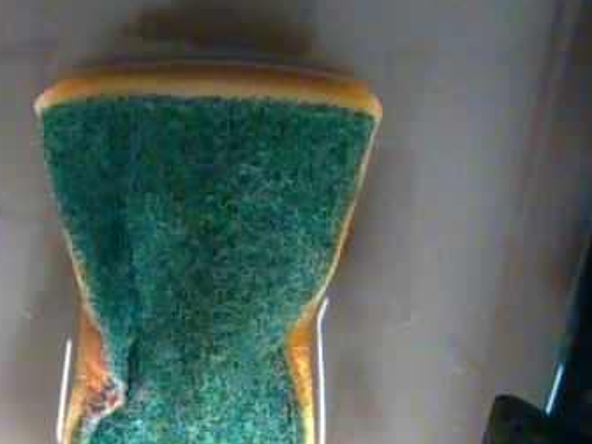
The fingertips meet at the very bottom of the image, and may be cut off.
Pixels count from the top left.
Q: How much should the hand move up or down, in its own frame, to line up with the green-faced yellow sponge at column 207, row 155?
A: The gripper should go 44 mm up.
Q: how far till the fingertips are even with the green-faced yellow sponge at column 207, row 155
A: 13 mm from the fingertips.
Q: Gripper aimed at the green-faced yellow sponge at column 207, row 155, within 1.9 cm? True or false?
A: false
